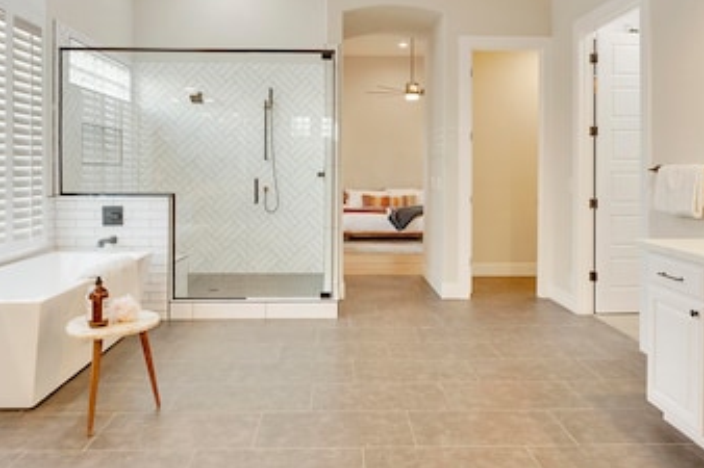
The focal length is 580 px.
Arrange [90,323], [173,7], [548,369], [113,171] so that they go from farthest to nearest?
1. [173,7]
2. [113,171]
3. [548,369]
4. [90,323]

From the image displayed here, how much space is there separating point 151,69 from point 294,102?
1.27 metres

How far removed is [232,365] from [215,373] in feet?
0.50

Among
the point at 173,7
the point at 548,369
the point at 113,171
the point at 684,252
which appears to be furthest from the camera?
the point at 173,7

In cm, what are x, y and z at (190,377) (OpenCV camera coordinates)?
(-90, 78, 333)

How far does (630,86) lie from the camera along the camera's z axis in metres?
4.44

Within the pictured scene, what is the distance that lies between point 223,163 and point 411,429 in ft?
10.0

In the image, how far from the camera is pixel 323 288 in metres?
4.73

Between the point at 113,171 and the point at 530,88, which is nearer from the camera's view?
the point at 113,171

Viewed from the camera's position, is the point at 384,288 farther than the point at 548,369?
Yes

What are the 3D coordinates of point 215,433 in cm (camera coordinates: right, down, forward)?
(-60, 86, 265)

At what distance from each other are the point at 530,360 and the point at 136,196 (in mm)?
3045

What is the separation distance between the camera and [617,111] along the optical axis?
446cm

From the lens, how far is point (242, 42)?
5.81 meters

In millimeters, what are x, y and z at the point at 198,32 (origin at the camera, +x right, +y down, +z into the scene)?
(-1594, -2115, 5831)

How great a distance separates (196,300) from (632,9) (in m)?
3.76

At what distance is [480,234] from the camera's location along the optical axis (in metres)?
6.41

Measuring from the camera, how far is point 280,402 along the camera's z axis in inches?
117

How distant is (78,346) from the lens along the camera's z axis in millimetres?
3374

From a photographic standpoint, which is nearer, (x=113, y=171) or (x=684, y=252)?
(x=684, y=252)

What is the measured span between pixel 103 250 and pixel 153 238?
36 centimetres

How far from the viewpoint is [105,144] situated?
484 cm

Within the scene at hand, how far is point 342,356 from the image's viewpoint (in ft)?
12.1
